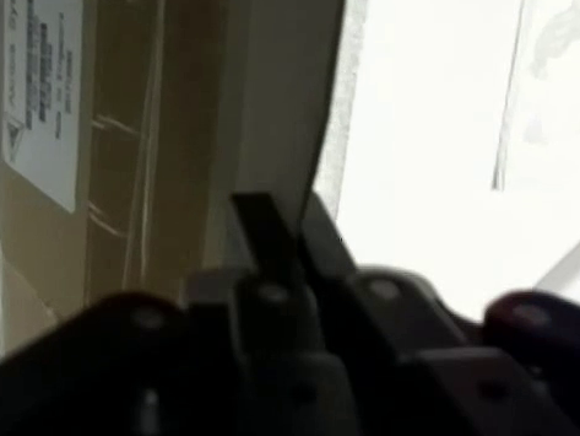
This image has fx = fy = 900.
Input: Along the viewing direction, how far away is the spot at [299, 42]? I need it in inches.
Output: Around 6.5 in.
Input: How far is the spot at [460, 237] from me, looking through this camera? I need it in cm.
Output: Around 50.2 cm.
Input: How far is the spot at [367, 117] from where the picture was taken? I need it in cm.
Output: Around 43.5 cm.
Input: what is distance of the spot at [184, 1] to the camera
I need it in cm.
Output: Around 18.6 cm.
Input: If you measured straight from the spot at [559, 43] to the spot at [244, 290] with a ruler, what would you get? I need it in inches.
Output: Around 14.5 in.
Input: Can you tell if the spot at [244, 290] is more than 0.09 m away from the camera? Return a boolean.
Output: True
